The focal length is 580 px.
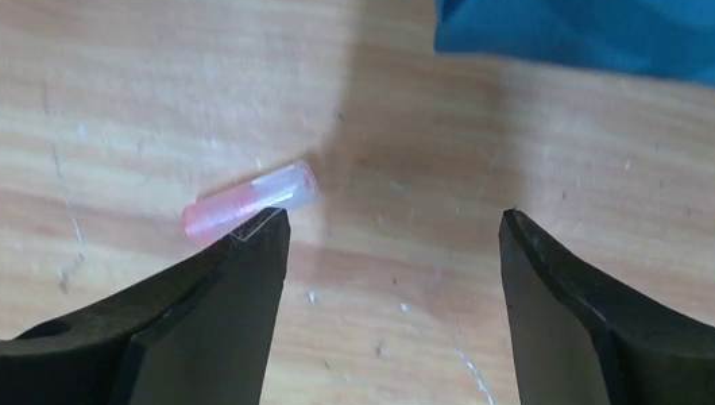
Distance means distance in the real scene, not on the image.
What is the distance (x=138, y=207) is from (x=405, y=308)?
0.088 meters

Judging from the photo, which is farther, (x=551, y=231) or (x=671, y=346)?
(x=551, y=231)

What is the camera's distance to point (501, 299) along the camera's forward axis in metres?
0.184

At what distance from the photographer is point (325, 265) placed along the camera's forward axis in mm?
185

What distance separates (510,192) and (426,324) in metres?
0.051

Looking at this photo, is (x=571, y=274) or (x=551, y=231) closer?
(x=571, y=274)

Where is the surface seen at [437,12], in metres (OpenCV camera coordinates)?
(0.016, -0.039, 0.115)

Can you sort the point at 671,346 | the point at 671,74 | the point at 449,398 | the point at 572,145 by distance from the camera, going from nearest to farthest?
the point at 671,346, the point at 671,74, the point at 572,145, the point at 449,398

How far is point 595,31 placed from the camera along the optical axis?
0.348 feet

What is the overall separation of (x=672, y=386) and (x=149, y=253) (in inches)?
6.62

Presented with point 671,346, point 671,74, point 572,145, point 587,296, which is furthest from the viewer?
point 572,145

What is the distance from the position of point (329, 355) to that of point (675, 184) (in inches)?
4.78

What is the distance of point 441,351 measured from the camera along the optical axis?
0.632 ft

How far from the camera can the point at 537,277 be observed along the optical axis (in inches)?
3.90

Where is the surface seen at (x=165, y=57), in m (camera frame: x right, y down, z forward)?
(-0.054, -0.041, 0.167)

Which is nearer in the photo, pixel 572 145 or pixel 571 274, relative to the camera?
pixel 571 274

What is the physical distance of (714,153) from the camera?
0.527 feet

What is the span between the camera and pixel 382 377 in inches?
7.81

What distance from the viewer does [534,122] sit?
0.534ft

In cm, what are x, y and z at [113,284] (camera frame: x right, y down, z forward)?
(-7.6, 2.5, 19.5)

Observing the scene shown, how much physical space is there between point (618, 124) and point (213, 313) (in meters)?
0.123

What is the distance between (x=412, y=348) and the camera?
19.3cm

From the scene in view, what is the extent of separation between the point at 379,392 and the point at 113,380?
0.143 meters
